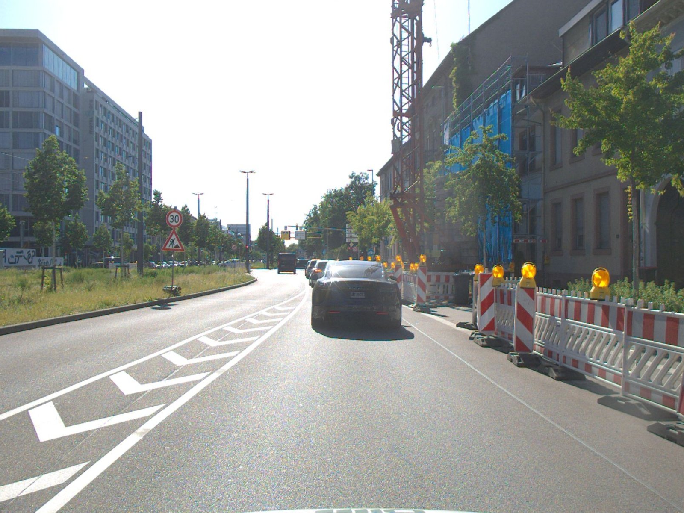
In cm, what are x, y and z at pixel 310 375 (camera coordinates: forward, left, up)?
(907, 42, -149)

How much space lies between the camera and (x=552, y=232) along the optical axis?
30436 millimetres

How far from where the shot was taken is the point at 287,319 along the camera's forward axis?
1692 cm

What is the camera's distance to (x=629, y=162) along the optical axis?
15.4 metres

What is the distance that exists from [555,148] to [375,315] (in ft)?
63.2

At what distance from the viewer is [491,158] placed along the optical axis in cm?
2801

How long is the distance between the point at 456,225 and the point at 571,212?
5185 mm

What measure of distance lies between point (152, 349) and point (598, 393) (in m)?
6.90

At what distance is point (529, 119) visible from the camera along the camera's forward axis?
33.3m

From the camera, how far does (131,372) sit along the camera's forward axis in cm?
906

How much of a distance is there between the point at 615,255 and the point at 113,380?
20327 mm

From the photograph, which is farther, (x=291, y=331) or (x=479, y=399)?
(x=291, y=331)

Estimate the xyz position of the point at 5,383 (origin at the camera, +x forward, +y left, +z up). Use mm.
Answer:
(8289, 4059, -1458)

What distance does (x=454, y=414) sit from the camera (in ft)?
22.5

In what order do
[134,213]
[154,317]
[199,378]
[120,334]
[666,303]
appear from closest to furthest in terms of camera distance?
[199,378], [120,334], [666,303], [154,317], [134,213]

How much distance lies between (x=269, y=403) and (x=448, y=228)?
2550cm

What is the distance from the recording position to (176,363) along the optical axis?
985 centimetres

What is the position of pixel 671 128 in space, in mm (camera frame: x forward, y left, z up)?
(14291, -6782, 2510)

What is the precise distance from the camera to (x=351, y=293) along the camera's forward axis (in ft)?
46.8

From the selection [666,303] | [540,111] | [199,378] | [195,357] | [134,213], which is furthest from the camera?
[134,213]

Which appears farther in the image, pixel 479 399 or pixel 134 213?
pixel 134 213

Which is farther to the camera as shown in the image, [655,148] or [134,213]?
[134,213]

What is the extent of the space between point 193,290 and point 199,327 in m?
11.7
